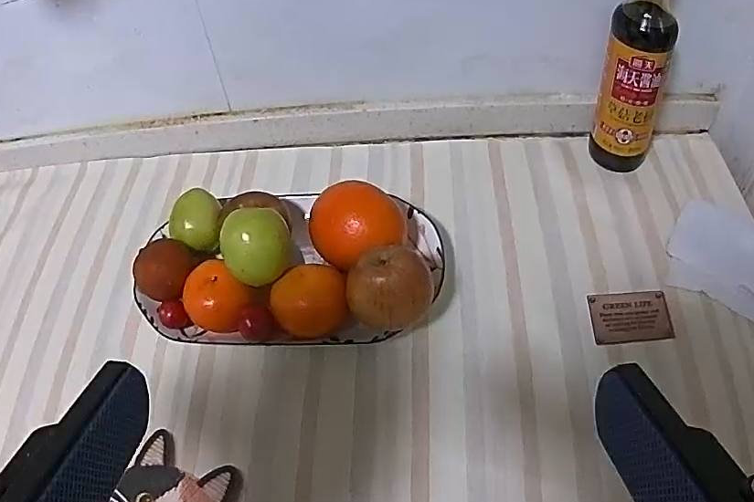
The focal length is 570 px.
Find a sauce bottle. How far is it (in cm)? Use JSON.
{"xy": [645, 31], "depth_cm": 42.7}
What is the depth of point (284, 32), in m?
0.514
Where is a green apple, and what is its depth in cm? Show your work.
Position in the image: (254, 233)
Edge pixels: (255, 207), (255, 287)
Span in pixels = 287 - 207 = 80 px
True span ≈ 6.0 cm
Distance = focal length * true span / span in pixels = 570 * 6.0 / 80 = 42.8 cm
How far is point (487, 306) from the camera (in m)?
0.460
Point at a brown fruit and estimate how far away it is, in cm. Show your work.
Position in the image: (391, 290)
Edge pixels: (346, 287), (432, 287)
Span in pixels = 432 - 346 = 86 px
True span ≈ 6.1 cm
Distance = focal length * true span / span in pixels = 570 * 6.1 / 86 = 40.4 cm
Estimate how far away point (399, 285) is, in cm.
38.6
